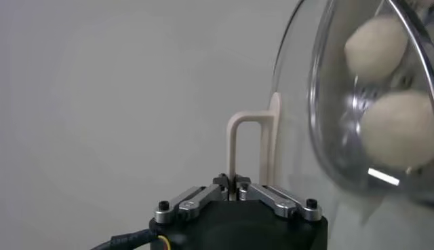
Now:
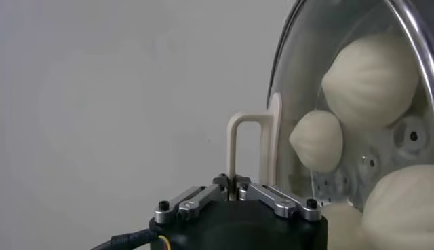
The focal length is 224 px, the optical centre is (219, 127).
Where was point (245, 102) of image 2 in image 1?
[282, 45]
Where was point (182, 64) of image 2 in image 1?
out of view
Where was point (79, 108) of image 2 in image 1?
[113, 35]
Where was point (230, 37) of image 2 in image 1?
out of view
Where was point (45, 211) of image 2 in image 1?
[69, 138]
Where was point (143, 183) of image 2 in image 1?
[169, 119]
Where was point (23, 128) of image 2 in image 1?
[56, 51]
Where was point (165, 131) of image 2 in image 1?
[197, 67]
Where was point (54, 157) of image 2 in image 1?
[83, 85]
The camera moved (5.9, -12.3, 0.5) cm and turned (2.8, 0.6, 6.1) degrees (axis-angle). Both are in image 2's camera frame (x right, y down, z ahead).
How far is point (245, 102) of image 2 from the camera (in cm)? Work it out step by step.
In image 1: (282, 45)
Lens distortion: small
With the camera's turn undone = (282, 45) rotated by (-2.8, -0.6, -6.1) degrees = (270, 51)
Parallax in y = 51 - 102 = -51 px
Pixels from centre = 51 - 127 = -76 px
Depth = (focal length × move down - pixels from centre × move ahead) / parallax = (224 × (-12.3) - (-76) × 0.5) / (-51) = (-2755.2 - (-38)) / (-51) = -2717.2 / (-51) = 53.3 cm
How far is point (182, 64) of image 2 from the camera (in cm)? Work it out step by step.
In image 1: out of view, so can't triangulate
Estimated depth ≈ 51.4 cm
